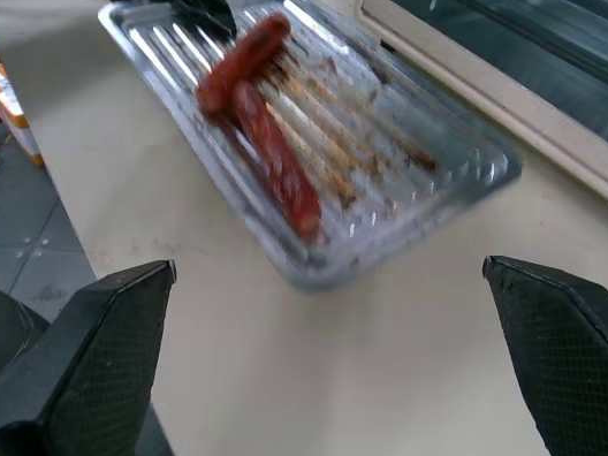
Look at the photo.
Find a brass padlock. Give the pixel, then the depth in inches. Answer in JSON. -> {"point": null, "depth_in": null}
